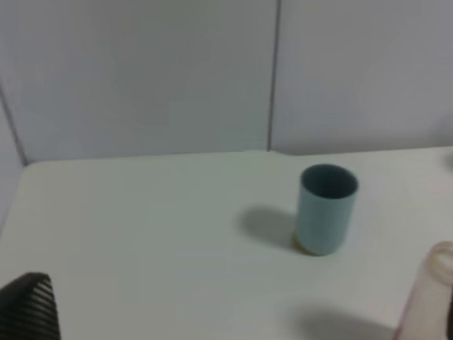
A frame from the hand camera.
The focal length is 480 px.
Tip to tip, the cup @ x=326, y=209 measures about 11.1 centimeters.
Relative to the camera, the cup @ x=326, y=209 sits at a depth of 53.5 centimeters.
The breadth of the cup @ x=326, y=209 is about 6.0 centimeters.
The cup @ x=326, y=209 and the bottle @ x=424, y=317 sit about 15.8 centimeters from each other.
